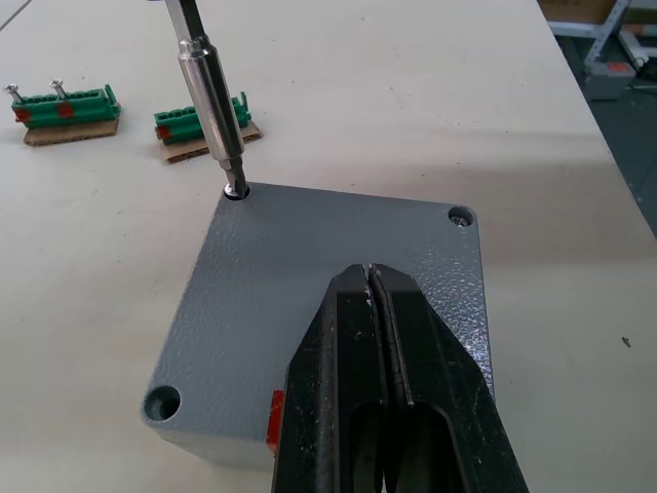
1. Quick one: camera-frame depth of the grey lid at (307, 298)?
About 0.098 m
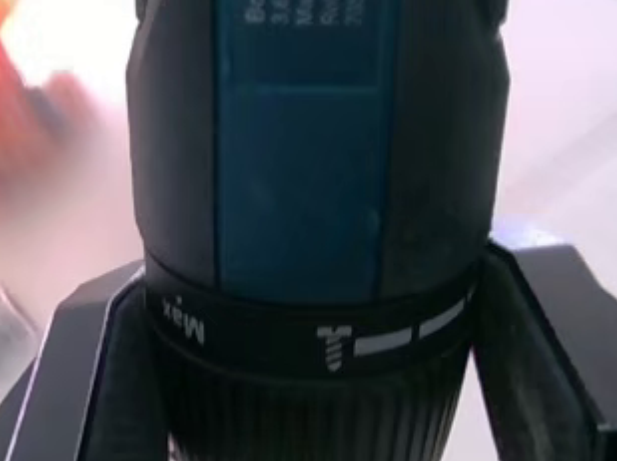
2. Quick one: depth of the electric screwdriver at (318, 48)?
About 0.062 m
